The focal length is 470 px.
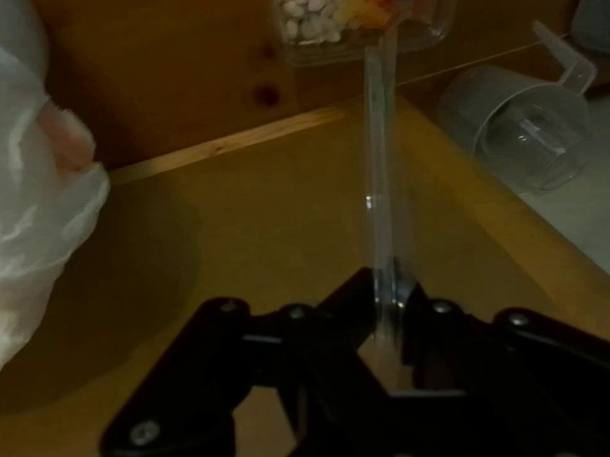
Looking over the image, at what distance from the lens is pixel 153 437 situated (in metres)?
0.08

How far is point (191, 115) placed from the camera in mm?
515

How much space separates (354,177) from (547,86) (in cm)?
28.0

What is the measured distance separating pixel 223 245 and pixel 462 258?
179 millimetres

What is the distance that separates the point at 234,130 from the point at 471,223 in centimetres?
30.7

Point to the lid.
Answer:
[380, 165]

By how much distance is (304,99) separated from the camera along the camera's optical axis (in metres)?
0.54

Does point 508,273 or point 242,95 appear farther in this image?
point 242,95

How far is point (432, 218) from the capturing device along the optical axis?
1.115 feet

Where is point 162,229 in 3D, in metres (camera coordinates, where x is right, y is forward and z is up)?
(-0.122, 0.397, -0.001)

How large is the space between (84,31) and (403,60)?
13.40 inches

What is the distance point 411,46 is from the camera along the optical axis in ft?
1.64

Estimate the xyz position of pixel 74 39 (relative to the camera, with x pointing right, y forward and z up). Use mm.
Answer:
(-224, 450, 185)

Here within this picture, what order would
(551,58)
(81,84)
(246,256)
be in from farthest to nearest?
(551,58) → (81,84) → (246,256)

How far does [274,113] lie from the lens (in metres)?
0.54

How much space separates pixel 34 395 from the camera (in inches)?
11.27

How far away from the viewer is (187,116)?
0.52m

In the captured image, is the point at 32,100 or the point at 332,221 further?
the point at 332,221
